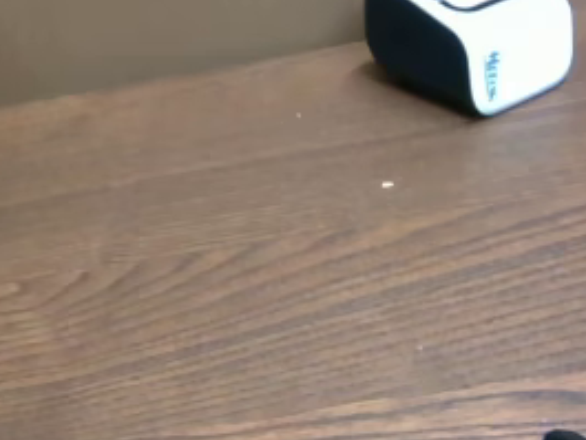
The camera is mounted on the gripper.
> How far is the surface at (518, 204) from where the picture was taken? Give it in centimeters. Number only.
41.3
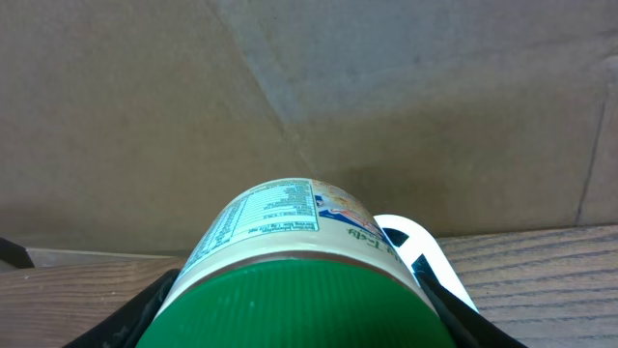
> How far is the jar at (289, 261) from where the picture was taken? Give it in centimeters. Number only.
6.1
